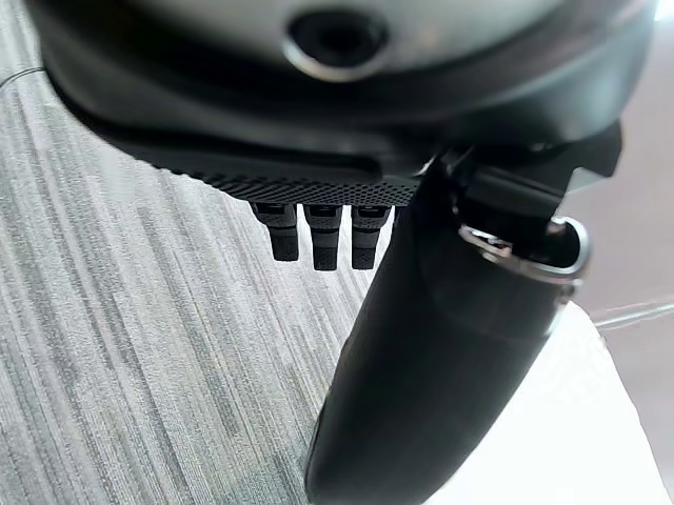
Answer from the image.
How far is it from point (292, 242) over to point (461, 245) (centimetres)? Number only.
13.7
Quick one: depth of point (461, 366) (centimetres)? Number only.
7.3
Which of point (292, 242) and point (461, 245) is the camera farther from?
point (292, 242)
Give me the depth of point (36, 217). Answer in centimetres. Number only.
58.2
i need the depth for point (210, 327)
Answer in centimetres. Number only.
73.3
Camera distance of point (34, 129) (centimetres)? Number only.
61.5
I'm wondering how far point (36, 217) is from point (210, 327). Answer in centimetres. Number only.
37.6
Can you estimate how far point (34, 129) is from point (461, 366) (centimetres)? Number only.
89.1
